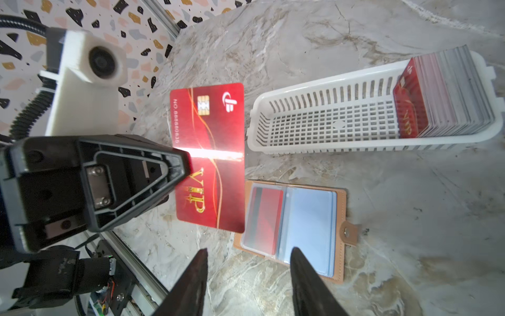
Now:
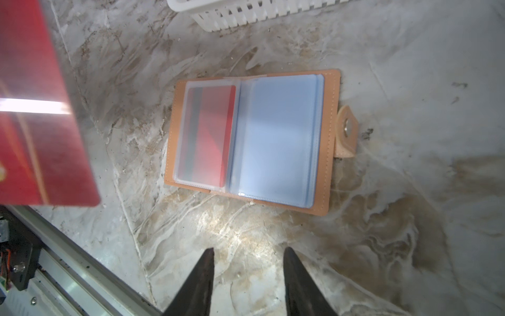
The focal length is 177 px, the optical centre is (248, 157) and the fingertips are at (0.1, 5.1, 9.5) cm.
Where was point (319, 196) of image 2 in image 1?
[337, 270]
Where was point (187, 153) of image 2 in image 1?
[250, 228]
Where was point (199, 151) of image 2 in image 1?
[258, 228]
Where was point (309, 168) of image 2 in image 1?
[329, 249]
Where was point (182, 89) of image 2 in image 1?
[249, 186]
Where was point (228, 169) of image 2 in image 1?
[278, 243]
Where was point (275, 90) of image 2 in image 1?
[307, 197]
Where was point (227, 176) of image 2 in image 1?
[277, 247]
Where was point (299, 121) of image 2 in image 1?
[323, 218]
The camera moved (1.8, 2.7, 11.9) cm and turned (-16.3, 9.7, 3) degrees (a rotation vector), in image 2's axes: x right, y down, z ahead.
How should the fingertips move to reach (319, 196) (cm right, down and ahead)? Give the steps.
Match in image 1: (337, 270)
Lens distortion: small
Without the rotation = (337, 270) rotated by (16.3, -9.7, -3) degrees = (298, 201)
Disparity in x = 298 - 319 = -21 px
Pixels from centre = 298 - 248 = 50 px
Depth = (focal length · move right - pixels from centre · move ahead) / disparity = (177 · 1.8 - 50 · 11.9) / (-21) = (318.6 - 595) / (-21) = -276.4 / (-21) = 13.2 cm
Right of the camera ≈ 5.3 cm
Down from the camera ≈ 2.7 cm
Offset = (right, down, depth) - fingertips = (5.3, 2.7, 13.2) - (0.1, 5.1, 9.5) = (5.2, -2.4, 3.7) cm
Between the fingers? no
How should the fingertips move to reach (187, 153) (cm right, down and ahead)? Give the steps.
Match in image 1: (250, 228)
Lens distortion: small
Without the rotation = (250, 228) rotated by (16.3, -9.7, -3) degrees = (223, 175)
Disparity in x = 223 - 187 = 36 px
Pixels from centre = 223 - 248 = -25 px
Depth = (focal length · move right - pixels from centre · move ahead) / disparity = (177 · 1.8 - (-25) · 11.9) / 36 = (318.6 - (-297.5)) / 36 = 616.1 / 36 = 17.1 cm
Right of the camera = (x - centre x) · depth / focal length = (187 - 248) · 17.1 / 177 = -5.9 cm
Down from the camera = (y - centre y) · depth / focal length = (153 - 157) · 17.1 / 177 = -0.4 cm
Offset = (right, down, depth) - fingertips = (-5.9, -0.4, 17.1) - (0.1, 5.1, 9.5) = (-6.0, -5.5, 7.6) cm
Between the fingers? no
